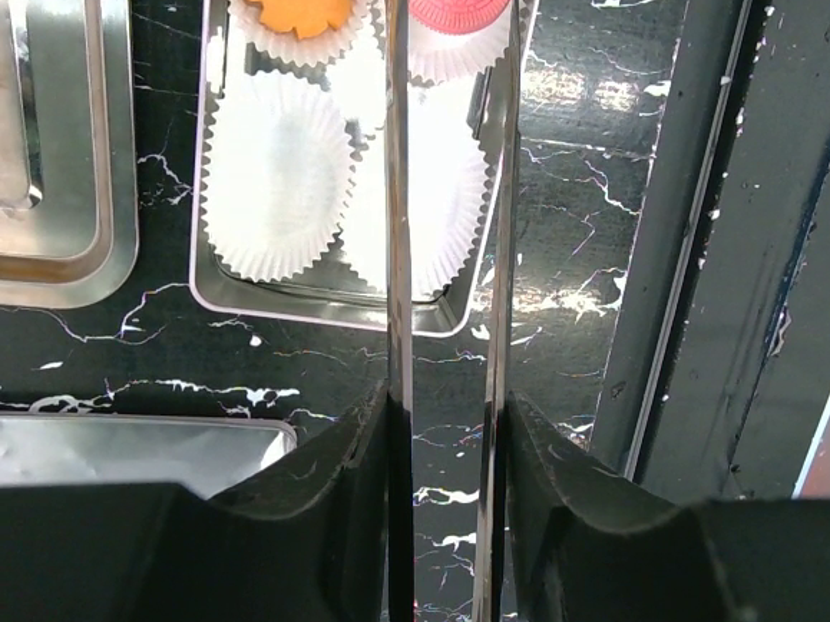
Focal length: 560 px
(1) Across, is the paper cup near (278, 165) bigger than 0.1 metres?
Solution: no
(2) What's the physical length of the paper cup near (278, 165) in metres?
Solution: I make the paper cup near (278, 165) about 0.084 metres.
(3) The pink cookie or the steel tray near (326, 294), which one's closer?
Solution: The pink cookie, it seems.
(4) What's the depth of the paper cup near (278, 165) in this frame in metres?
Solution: It's about 0.226 metres away.
